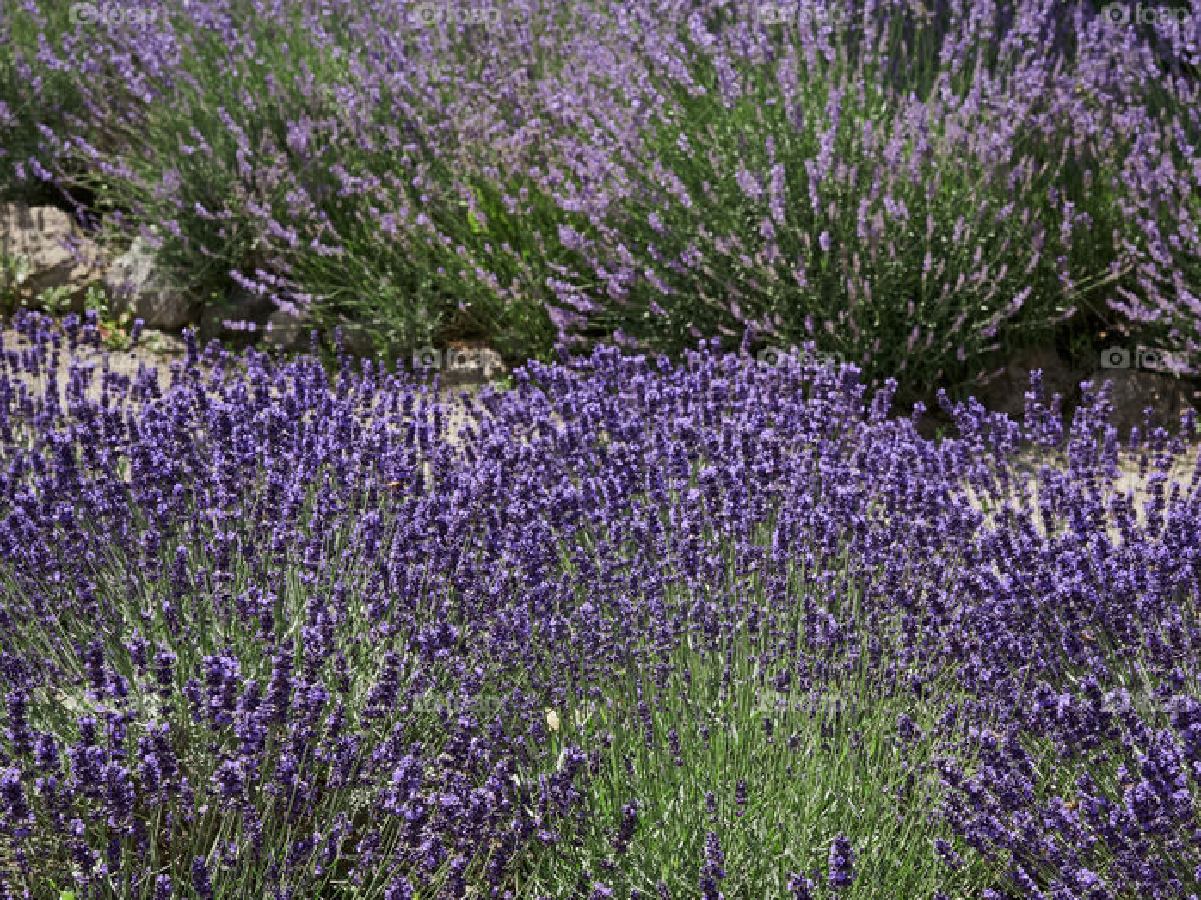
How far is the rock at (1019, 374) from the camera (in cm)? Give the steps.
Opposite edges: (972, 395), (1091, 362)
Physical size ≈ 37.1 cm
Size in pixels = sqrt((1091 - 972)^2 + (395 - 362)^2) = 123 px
Focal length ≈ 1750 px
Depth = focal length * physical size / size in pixels = 1750 * 37.1 / 123 = 527.8 cm
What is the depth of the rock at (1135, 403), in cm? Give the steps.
Opposite edges: (1098, 392), (1184, 392)
Physical size ≈ 25.8 cm
Size in pixels = 1184 - 1098 = 86 px
Depth = focal length * physical size / size in pixels = 1750 * 25.8 / 86 = 525.0 cm
